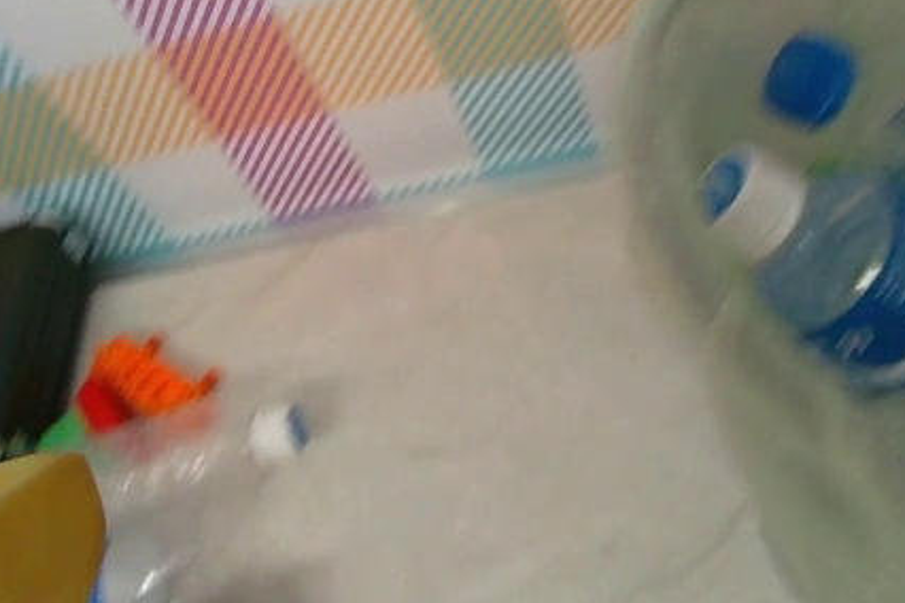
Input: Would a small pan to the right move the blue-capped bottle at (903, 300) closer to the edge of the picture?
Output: No.
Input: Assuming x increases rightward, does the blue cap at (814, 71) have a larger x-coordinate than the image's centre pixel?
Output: Yes.
